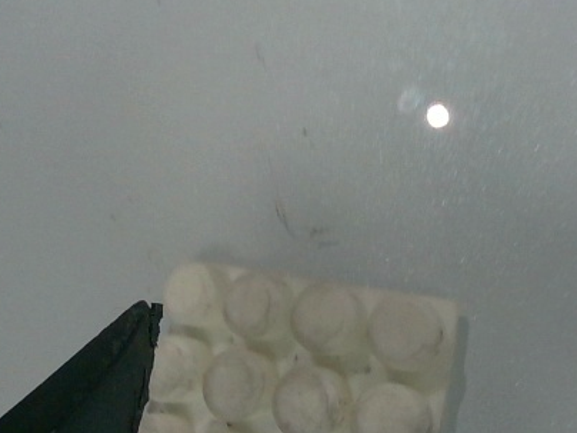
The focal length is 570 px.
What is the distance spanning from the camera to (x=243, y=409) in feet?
0.700

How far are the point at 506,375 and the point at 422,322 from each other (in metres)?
0.038

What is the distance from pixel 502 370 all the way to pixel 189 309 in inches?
4.84

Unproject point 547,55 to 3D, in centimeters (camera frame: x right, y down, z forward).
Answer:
(11.1, -6.9, 23.3)

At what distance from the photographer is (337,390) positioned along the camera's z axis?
8.00 inches

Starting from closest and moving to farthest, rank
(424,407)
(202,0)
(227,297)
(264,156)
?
(424,407) < (227,297) < (264,156) < (202,0)

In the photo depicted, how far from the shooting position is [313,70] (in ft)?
0.912

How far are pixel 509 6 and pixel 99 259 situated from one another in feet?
0.766

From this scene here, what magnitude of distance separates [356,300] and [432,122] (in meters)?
0.089

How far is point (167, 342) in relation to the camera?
9.20 inches

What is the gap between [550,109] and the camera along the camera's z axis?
226mm

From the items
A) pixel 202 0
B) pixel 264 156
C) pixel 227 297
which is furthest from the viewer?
pixel 202 0

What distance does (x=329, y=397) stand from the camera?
0.203m

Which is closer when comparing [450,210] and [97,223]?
[450,210]

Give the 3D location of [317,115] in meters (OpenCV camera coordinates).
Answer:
(0.014, -0.049, 0.270)

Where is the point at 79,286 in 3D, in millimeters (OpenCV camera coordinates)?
(-106, 35, 297)

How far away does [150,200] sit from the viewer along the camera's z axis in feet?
0.967

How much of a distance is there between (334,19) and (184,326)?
0.540 ft

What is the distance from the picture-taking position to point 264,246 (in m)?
0.260

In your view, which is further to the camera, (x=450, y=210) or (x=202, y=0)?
(x=202, y=0)

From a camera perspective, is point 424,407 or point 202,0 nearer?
point 424,407

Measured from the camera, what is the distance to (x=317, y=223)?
0.829 ft
